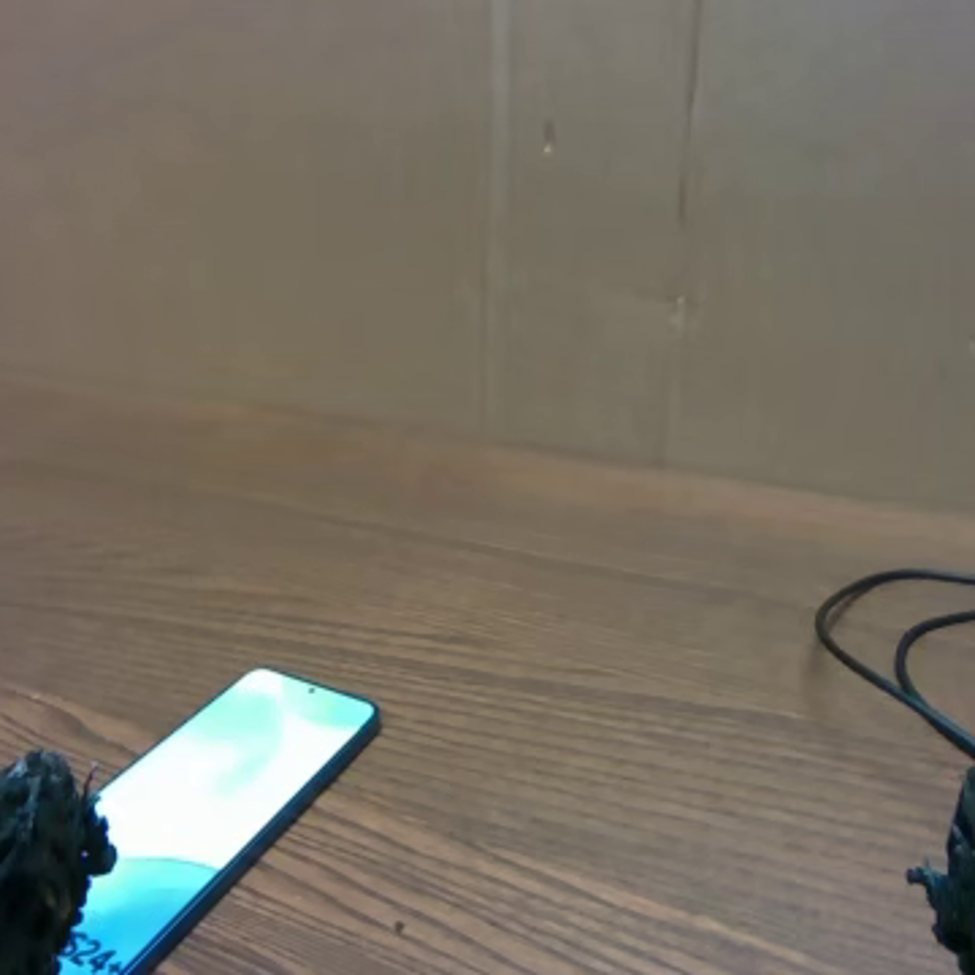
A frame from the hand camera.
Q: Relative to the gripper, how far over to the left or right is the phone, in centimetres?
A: Left 12.4 cm.
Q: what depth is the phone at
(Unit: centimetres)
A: 34.7 cm.
